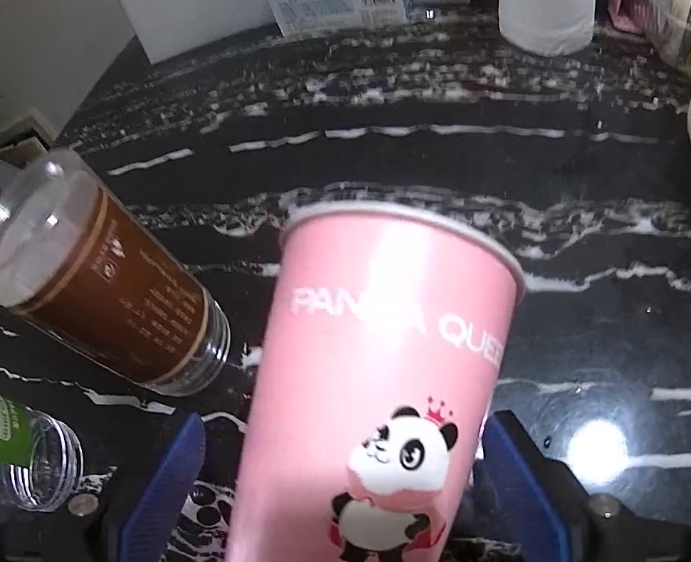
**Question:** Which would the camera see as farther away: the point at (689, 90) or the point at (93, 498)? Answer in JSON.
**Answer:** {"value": "point at (689, 90)"}

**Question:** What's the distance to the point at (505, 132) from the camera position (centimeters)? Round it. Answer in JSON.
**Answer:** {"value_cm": 25}

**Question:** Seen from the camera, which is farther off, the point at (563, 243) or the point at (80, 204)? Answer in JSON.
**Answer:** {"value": "point at (563, 243)"}

